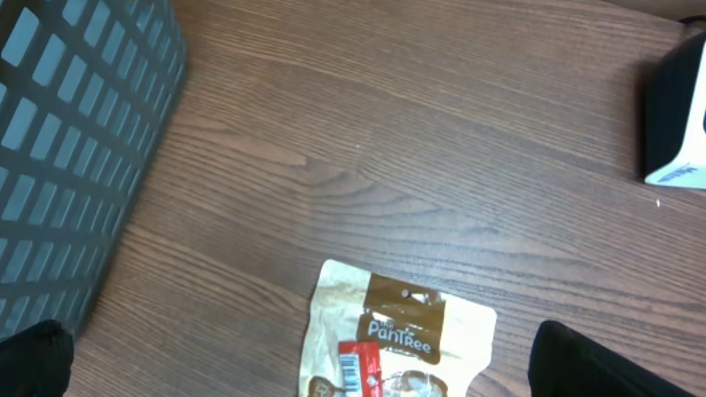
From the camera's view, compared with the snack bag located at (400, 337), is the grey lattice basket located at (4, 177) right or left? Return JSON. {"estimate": "left"}
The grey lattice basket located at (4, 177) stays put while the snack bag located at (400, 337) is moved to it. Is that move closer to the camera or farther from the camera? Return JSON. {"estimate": "closer"}
